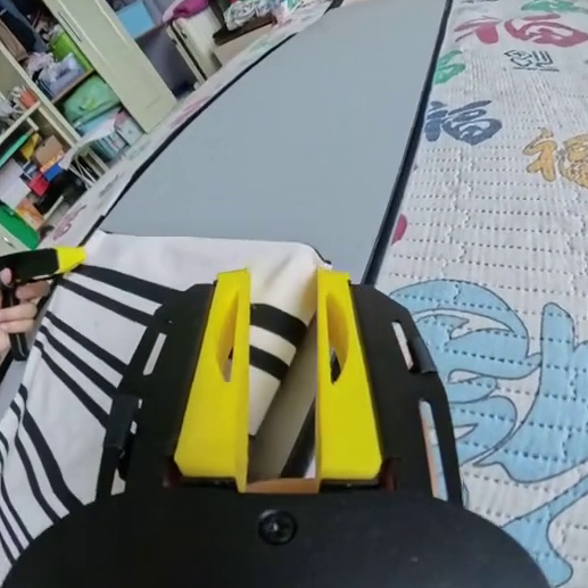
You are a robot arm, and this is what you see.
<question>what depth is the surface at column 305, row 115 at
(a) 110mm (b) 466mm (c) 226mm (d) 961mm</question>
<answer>b</answer>
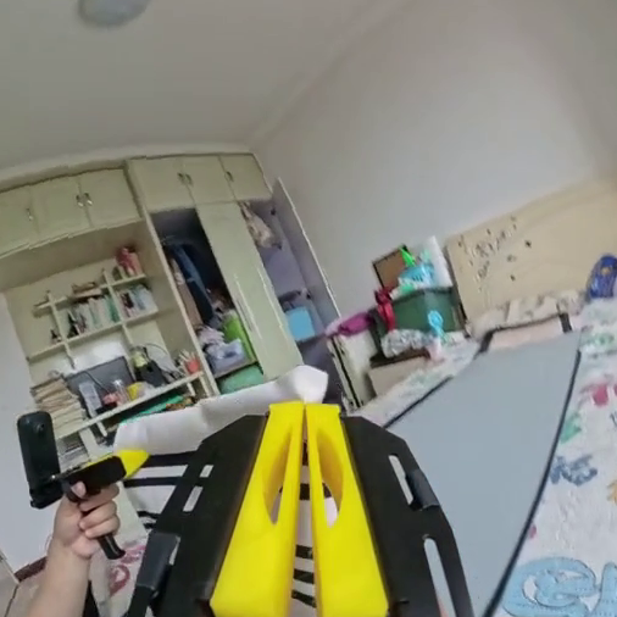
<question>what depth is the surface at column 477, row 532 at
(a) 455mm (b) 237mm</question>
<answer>a</answer>
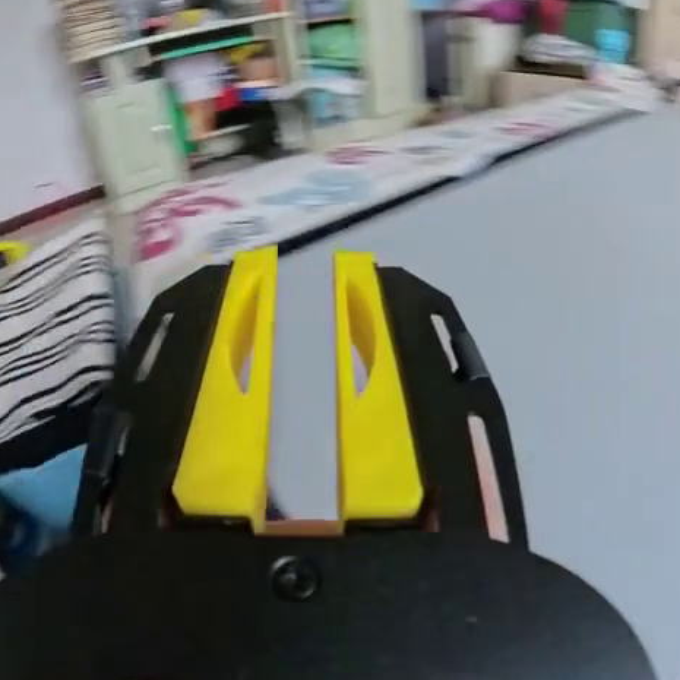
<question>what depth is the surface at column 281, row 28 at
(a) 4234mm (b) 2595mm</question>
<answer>b</answer>
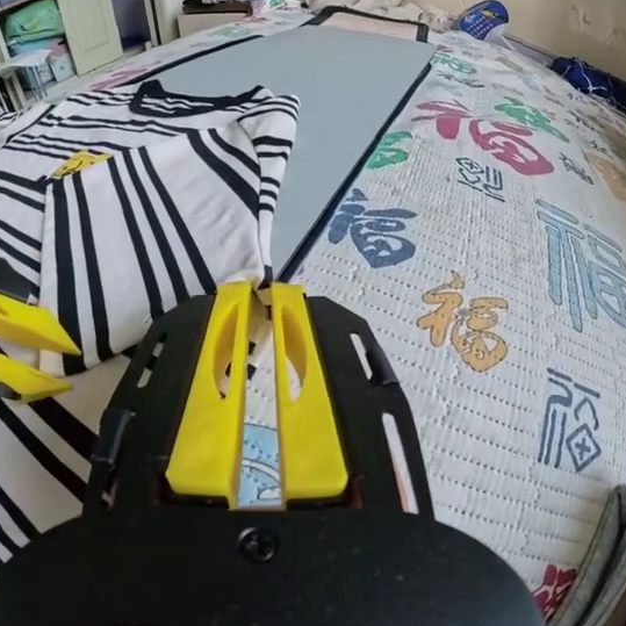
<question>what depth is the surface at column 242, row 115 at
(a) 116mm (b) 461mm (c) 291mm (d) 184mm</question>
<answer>b</answer>
